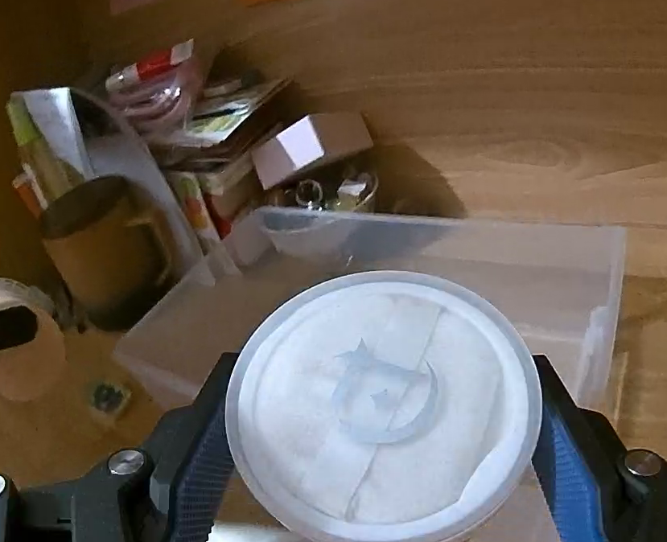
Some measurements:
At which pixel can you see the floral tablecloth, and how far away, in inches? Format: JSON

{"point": null, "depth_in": null}

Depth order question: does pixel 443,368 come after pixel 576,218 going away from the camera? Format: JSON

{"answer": false}

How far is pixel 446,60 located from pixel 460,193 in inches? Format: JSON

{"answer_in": 4.5}

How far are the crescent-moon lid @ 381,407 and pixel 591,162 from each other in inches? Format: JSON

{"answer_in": 12.7}

